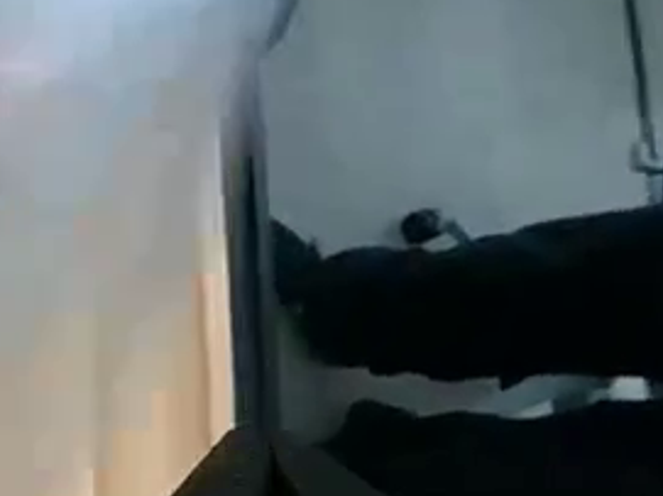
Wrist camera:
Prompt: Find the difference in distance from the camera, point (x=559, y=84) versus point (x=40, y=389).
1: 1.84 m 2: 1.21 m
Response: 1

Prompt: the depth at point (x=424, y=419)?
1: 1.12 m 2: 0.69 m
Response: 1

Prompt: Determine whether point (x=426, y=445) is located at a distance greater than 2 m from the camera.
1: Yes 2: No
Response: 2

Prompt: Estimate the distance that separates point (x=424, y=419) and point (x=395, y=86).
1: 1.36 m 2: 0.40 m 3: 0.74 m
Response: 3

Prompt: Find the depth of point (x=593, y=113).
1: 2.15 m 2: 1.03 m 3: 4.47 m 4: 0.49 m
Response: 1

Prompt: How far does point (x=532, y=98) lie from the point of view of this shot?
1: 4.05 m 2: 1.96 m
Response: 2

Prompt: How far off is point (x=395, y=86) from whoever took this picture?
1: 0.88 m 2: 1.61 m
Response: 2

